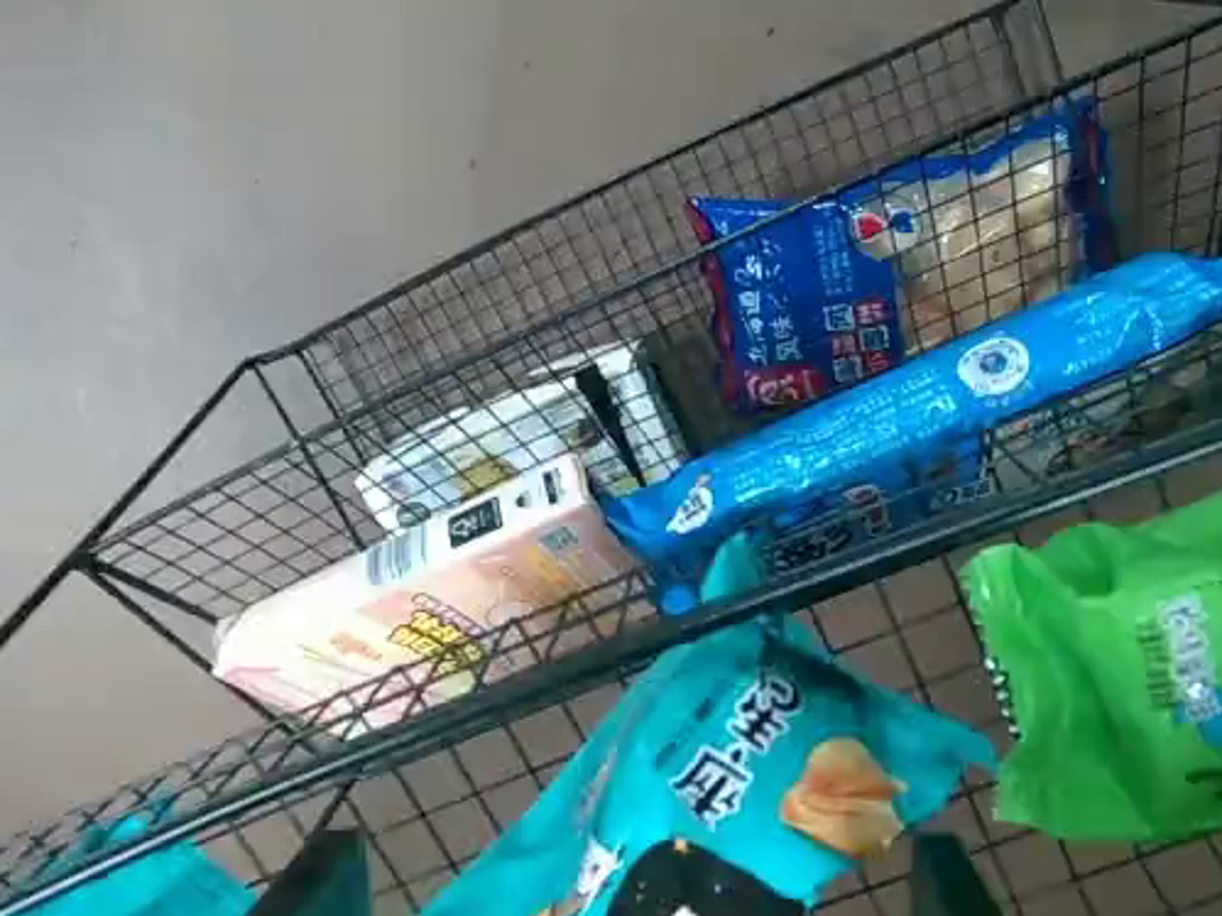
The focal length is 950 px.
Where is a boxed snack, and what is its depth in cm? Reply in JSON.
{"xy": [419, 598], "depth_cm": 33.5}
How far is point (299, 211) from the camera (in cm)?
49.6
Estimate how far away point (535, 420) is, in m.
0.471
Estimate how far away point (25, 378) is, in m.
0.529
